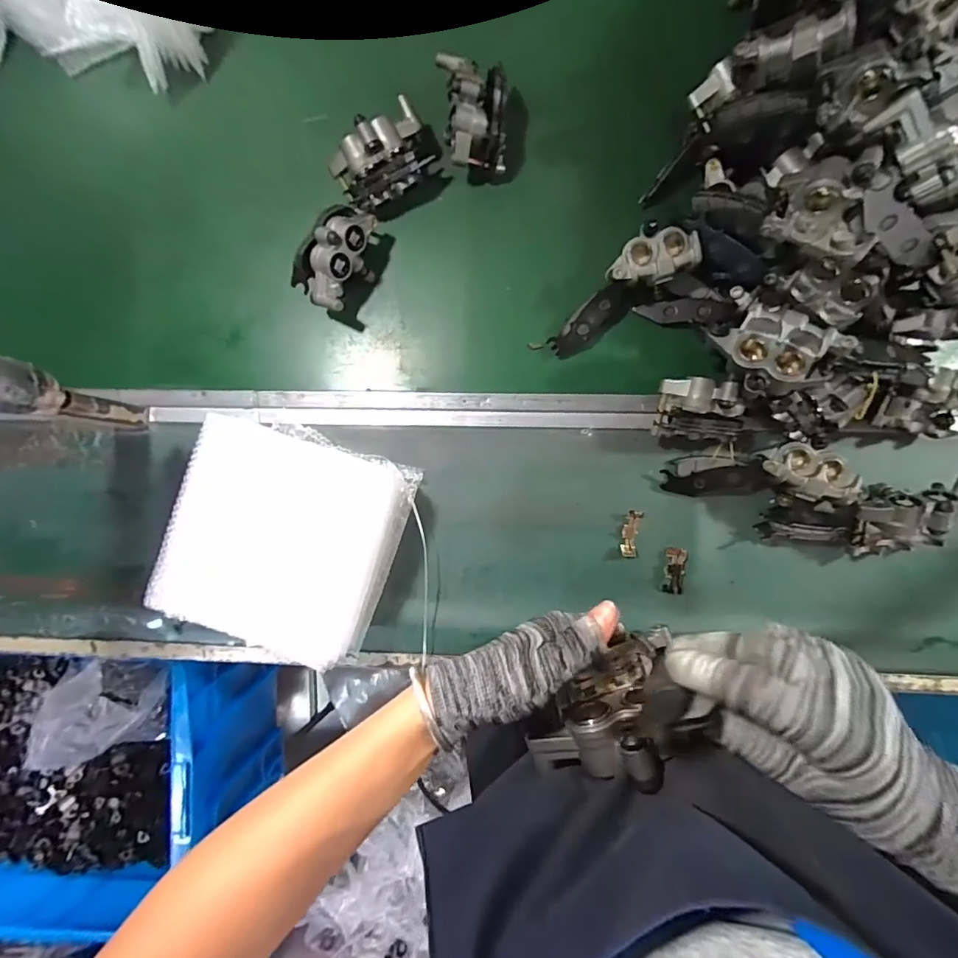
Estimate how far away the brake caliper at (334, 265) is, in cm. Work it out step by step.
Opposite edges: (338, 204), (338, 312)
True size ≈ 11.8 cm
Size in pixels = 312 - 204 = 108 px
Focal length ≈ 460 px
Depth = focal length * true size / size in pixels = 460 * 11.8 / 108 = 50.3 cm
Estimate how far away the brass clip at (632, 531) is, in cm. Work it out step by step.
Opposite edges: (634, 510), (626, 558)
True size ≈ 5.7 cm
Size in pixels = sqrt((634 - 626)^2 + (558 - 510)^2) = 49 px
Depth = focal length * true size / size in pixels = 460 * 5.7 / 49 = 53.5 cm
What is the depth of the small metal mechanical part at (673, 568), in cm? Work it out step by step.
Opposite edges: (676, 547), (673, 594)
True size ≈ 5.4 cm
Size in pixels = sqrt((676 - 673)^2 + (594 - 547)^2) = 47 px
Depth = focal length * true size / size in pixels = 460 * 5.4 / 47 = 52.9 cm
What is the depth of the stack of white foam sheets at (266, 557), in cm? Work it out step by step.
Opposite edges: (320, 434), (245, 645)
True size ≈ 24.6 cm
Size in pixels = sqrt((320 - 245)^2 + (645 - 434)^2) = 224 px
Depth = focal length * true size / size in pixels = 460 * 24.6 / 224 = 50.5 cm
